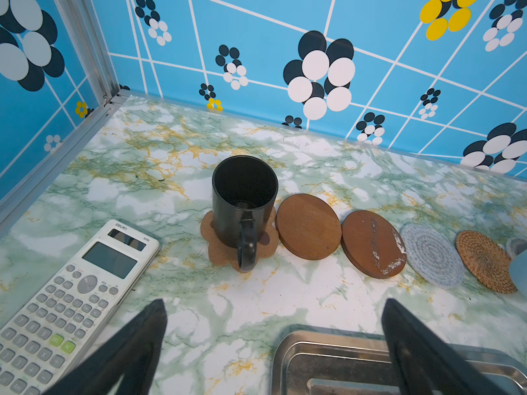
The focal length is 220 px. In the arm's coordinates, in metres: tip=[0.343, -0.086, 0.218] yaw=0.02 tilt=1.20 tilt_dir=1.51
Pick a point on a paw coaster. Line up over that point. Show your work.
Paw coaster: at (216, 247)
Going straight down, the gripper lands at: (234, 362)
Gap right in the picture ≈ -0.038 m
Gap up in the picture ≈ 0.123 m
Picture right, in the arm's axes = (cos(yaw), sin(yaw)) = (cos(0.02), sin(0.02)) = (1.000, 0.020)
Picture up, in the arm's axes = (-sin(yaw), cos(yaw)) = (-0.020, 1.000)
Move = gap right * picture right + gap up * picture up = -0.038 * (1.000, 0.020) + 0.123 * (-0.020, 1.000) = (-0.040, 0.122) m
New position = tip + move = (0.343, -0.086) + (-0.040, 0.122) = (0.303, 0.036) m
Distance to move = sqrt((-0.040)^2 + 0.122^2) = 0.128 m
Lined up already (within 0.02 m)? 0.128 >= 0.02, so no
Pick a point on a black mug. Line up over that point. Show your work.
Black mug: at (244, 197)
Going straight down, the gripper lands at: (234, 362)
Gap right in the picture ≈ -0.006 m (measured parallel to the ground, though from here the point appears right of the landing spot)
Gap up in the picture ≈ 0.186 m
Picture right, in the arm's axes = (cos(yaw), sin(yaw)) = (cos(0.02), sin(0.02)) = (1.000, 0.020)
Picture up, in the arm's axes = (-sin(yaw), cos(yaw)) = (-0.020, 1.000)
Move = gap right * picture right + gap up * picture up = -0.006 * (1.000, 0.020) + 0.186 * (-0.020, 1.000) = (-0.010, 0.186) m
New position = tip + move = (0.343, -0.086) + (-0.010, 0.186) = (0.333, 0.100) m
Distance to move = sqrt((-0.010)^2 + 0.186^2) = 0.186 m
Lined up already (within 0.02 m)? 0.186 >= 0.02, so no
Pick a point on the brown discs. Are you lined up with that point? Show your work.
Brown discs: at (308, 225)
Going straight down, the gripper lands at: (234, 362)
Gap right in the picture ≈ 0.100 m
Gap up in the picture ≈ 0.165 m
Picture right, in the arm's axes = (cos(yaw), sin(yaw)) = (cos(0.02), sin(0.02)) = (1.000, 0.020)
Picture up, in the arm's axes = (-sin(yaw), cos(yaw)) = (-0.020, 1.000)
Move = gap right * picture right + gap up * picture up = 0.100 * (1.000, 0.020) + 0.165 * (-0.020, 1.000) = (0.097, 0.167) m
New position = tip + move = (0.343, -0.086) + (0.097, 0.167) = (0.440, 0.081) m
Distance to move = sqrt(0.097^2 + 0.167^2) = 0.193 m
Lined up (within 0.02 m)? 0.193 >= 0.02, so no
